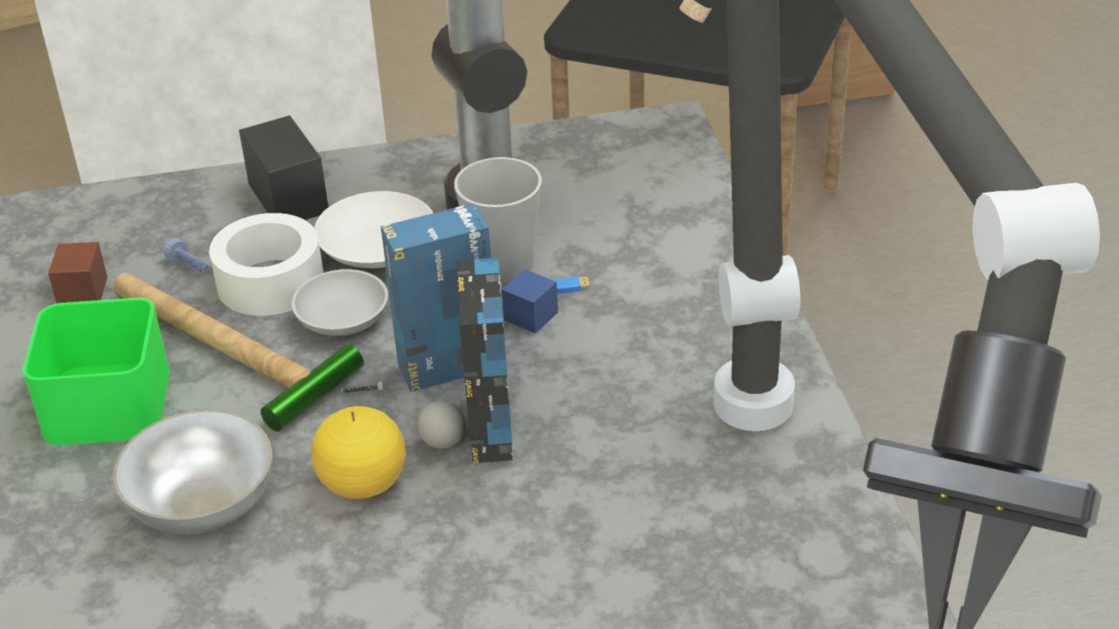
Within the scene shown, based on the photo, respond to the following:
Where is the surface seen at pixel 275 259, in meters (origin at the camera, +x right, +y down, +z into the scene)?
(-0.295, -0.058, 1.761)

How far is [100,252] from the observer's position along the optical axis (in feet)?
5.67

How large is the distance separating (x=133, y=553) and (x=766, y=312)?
0.58m

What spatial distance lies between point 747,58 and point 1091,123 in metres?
2.12

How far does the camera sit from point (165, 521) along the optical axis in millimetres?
1407

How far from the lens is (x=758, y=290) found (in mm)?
1445

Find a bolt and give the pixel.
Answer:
[365, 388]

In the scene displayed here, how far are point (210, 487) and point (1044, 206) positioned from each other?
795 mm

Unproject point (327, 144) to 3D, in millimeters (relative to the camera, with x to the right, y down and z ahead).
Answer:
(-435, -318, 3172)

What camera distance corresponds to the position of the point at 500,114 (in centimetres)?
173.2

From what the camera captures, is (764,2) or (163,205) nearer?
(764,2)

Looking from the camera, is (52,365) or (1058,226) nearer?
(1058,226)

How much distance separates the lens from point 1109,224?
9.956ft

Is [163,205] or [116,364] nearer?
[116,364]

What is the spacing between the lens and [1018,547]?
3.355 feet

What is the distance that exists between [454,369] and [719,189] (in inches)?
16.07

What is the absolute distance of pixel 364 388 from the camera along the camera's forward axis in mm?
1591

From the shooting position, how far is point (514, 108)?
11.191 ft
